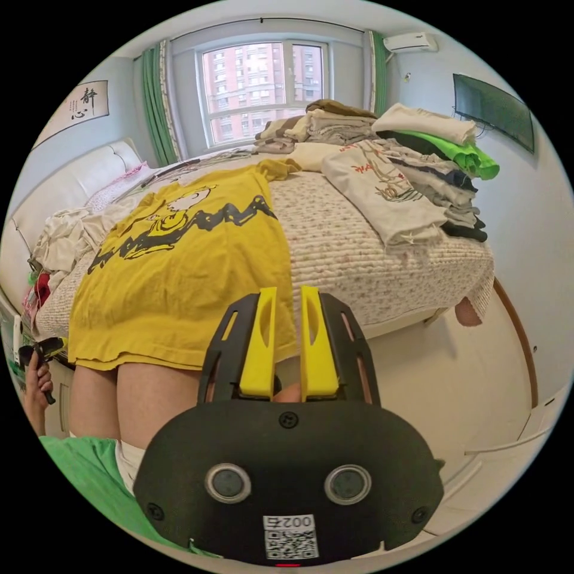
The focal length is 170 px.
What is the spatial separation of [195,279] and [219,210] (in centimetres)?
17.9

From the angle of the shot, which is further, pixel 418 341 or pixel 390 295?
pixel 418 341

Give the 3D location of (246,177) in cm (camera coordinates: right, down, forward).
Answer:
(-13.3, -35.6, 44.5)

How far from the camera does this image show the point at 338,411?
1.83 inches

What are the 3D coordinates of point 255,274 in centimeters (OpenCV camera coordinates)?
(-5.1, -2.5, 24.6)

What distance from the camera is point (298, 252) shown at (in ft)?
0.84

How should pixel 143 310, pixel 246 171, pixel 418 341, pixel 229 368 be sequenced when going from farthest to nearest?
1. pixel 418 341
2. pixel 246 171
3. pixel 143 310
4. pixel 229 368

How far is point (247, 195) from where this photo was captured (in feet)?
1.17

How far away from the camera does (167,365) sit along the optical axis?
0.605ft

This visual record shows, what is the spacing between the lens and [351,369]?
6.5 centimetres

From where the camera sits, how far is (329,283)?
0.855 ft

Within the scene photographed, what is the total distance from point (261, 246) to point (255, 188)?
8.84 inches

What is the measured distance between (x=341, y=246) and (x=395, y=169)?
12.59 inches

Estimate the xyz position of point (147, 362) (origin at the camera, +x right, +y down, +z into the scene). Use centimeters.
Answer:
(-20.3, 10.1, 17.6)

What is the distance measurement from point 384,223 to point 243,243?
9.56 inches

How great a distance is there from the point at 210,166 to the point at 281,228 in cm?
99.7

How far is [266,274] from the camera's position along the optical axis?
244mm

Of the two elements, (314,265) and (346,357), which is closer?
(346,357)

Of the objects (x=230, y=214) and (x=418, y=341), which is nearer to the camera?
(x=230, y=214)

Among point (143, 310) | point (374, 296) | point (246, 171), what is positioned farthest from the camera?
point (246, 171)

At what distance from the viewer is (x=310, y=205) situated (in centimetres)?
33.2

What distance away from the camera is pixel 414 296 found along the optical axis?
329 millimetres

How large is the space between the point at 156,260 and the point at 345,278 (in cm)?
33.3
